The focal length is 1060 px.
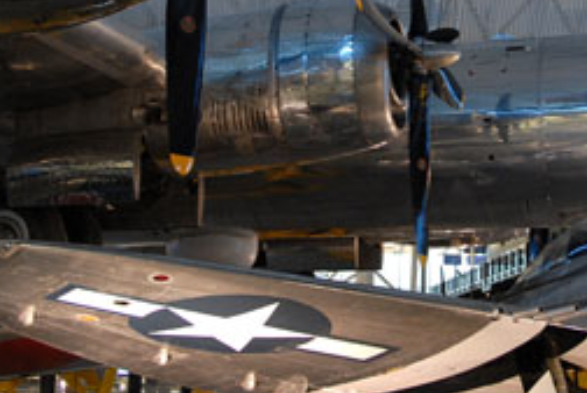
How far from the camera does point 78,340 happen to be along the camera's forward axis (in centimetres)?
429

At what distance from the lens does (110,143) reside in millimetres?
8477

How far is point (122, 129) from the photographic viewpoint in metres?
8.48

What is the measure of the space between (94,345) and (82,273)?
774 mm

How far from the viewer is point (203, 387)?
4.69 m

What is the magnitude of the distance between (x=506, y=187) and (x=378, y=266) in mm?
2380

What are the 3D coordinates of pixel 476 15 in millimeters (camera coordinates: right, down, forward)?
(4719, -4689, 26792)

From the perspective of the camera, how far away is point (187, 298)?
3.93 metres

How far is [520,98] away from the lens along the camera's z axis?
1119cm

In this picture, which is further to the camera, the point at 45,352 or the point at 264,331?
the point at 45,352

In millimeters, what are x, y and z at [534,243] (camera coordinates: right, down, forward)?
(3010, 590, 13089)

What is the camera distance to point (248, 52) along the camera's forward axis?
8.62 m

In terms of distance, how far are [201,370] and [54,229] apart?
14.8ft

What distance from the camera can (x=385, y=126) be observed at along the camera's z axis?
8504 mm

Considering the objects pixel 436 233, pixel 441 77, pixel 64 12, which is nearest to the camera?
pixel 64 12

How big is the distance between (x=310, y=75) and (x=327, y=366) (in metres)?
4.19

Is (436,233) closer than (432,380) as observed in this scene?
No

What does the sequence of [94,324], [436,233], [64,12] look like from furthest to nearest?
1. [436,233]
2. [64,12]
3. [94,324]

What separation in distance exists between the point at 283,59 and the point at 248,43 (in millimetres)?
365

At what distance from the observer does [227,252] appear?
31.3ft

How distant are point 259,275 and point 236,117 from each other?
476cm

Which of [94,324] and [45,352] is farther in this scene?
[45,352]

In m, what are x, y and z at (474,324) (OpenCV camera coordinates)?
(0.70, 0.49, 4.10)
